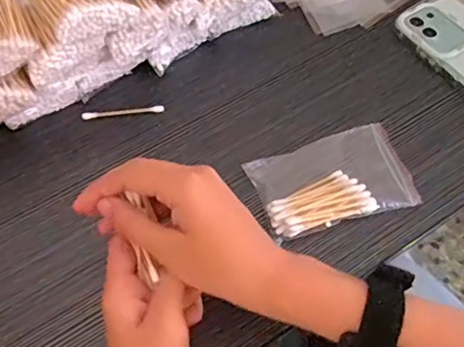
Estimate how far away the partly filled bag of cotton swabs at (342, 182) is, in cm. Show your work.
Endpoints: (262, 205), (401, 161)
Actual size: about 11.5 cm
Apparent size = sqrt((401 - 262)^2 + (205 - 161)^2) = 146 px
Focal length: about 540 px
Distance from the camera = focal length * actual size / apparent size = 540 * 11.5 / 146 = 42.5 cm
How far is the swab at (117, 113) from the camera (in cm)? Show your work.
Endpoints: (81, 116), (165, 109)
Actual size: about 7.4 cm
Apparent size = sqrt((165 - 81)^2 + (116 - 109)^2) = 84 px
Distance from the camera = focal length * actual size / apparent size = 540 * 7.4 / 84 = 47.6 cm
